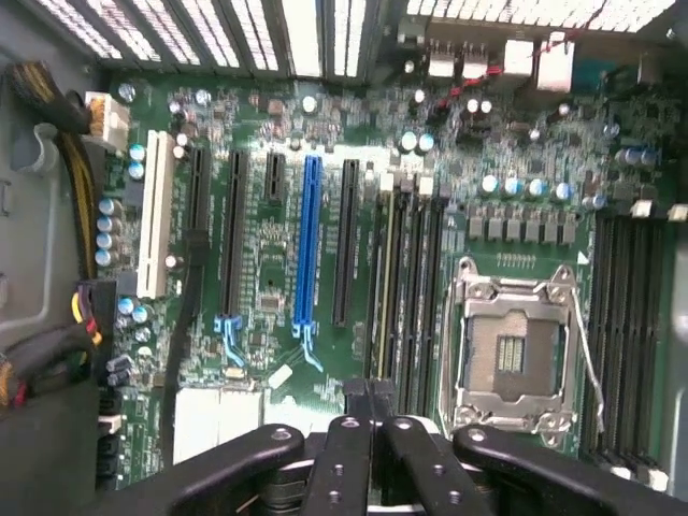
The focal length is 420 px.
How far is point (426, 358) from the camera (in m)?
0.234
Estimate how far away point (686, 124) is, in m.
0.239
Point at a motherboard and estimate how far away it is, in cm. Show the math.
Location: (400, 233)
Endpoints: (117, 280), (660, 297)
Size in pixels = √((660 - 117)² + (297 - 280)²) = 543 px
Real size ≈ 30.3 cm
Distance from the camera = focal length × real size / size in pixels = 420 × 30.3 / 543 = 23.4 cm
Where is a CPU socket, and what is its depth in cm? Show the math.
Location: (517, 360)
Endpoints: (460, 352), (578, 353)
Size in pixels = √((578 - 460)² + (353 - 352)²) = 118 px
Real size ≈ 6.7 cm
Distance from the camera = focal length × real size / size in pixels = 420 × 6.7 / 118 = 23.8 cm
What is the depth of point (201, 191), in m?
0.231
